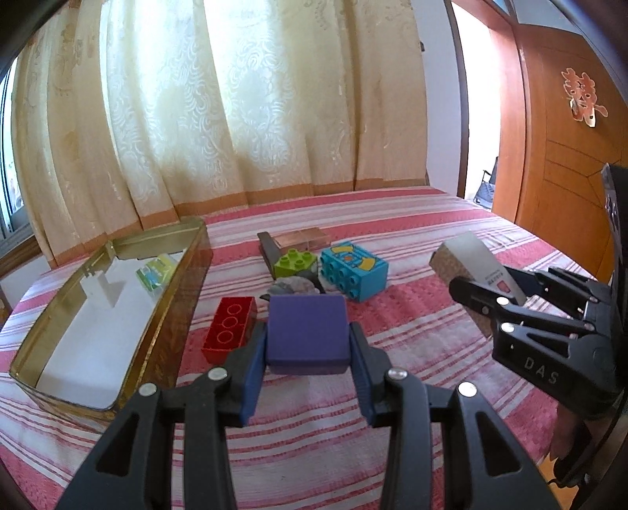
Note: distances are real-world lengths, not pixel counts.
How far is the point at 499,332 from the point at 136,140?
55.0cm

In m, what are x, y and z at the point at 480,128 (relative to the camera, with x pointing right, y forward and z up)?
(2.669, 2.489, 2.146)

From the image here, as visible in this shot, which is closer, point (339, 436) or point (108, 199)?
point (339, 436)

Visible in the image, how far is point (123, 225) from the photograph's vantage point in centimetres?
40.8

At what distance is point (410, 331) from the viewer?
0.616 feet

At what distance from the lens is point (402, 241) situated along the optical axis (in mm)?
327

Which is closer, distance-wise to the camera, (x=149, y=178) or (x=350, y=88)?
(x=149, y=178)

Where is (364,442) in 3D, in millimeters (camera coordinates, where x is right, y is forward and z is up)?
(35, 114, -105)

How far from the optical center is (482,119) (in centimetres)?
239.4

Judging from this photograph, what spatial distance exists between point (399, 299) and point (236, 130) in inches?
17.40

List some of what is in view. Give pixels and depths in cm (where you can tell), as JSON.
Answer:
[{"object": "dark wedge", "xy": [269, 249], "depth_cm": 28.2}, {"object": "red brick", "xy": [230, 328], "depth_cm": 17.7}, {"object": "purple block", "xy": [308, 334], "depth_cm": 10.7}, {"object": "blue brick", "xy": [353, 271], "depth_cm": 21.8}, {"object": "green brick", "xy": [294, 261], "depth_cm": 21.9}, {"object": "open gold tin", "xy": [35, 353]}]

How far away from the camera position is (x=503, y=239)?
0.324 meters

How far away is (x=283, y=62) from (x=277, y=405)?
0.533 metres

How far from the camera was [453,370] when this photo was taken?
0.480 feet

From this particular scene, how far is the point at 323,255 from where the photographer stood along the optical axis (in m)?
0.253

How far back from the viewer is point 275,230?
38.6 cm

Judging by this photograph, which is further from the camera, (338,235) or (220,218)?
(220,218)

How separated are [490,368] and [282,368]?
0.168m
